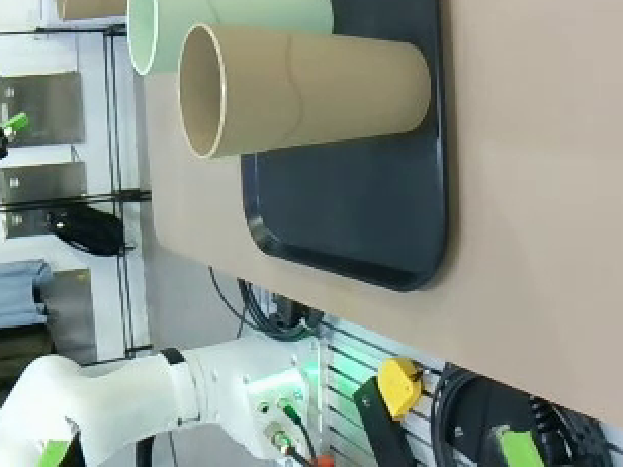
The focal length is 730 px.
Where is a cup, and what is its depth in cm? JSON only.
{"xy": [257, 87], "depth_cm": 42.4}
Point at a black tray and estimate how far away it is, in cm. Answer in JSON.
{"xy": [357, 209], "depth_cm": 60.1}
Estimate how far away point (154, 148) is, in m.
1.13
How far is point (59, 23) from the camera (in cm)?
406.6
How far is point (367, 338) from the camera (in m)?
0.89
